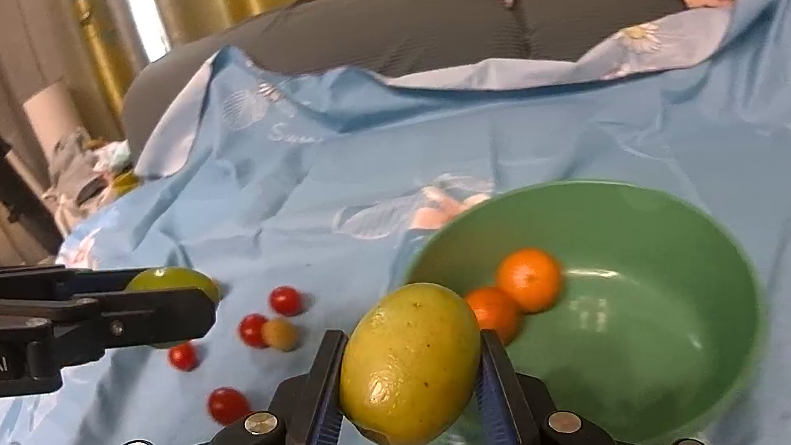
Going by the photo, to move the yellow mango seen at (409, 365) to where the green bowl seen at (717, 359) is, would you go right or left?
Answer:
right
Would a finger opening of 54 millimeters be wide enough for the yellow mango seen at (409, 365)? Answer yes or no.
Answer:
yes
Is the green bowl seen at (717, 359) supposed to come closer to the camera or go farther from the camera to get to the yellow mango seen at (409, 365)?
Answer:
closer
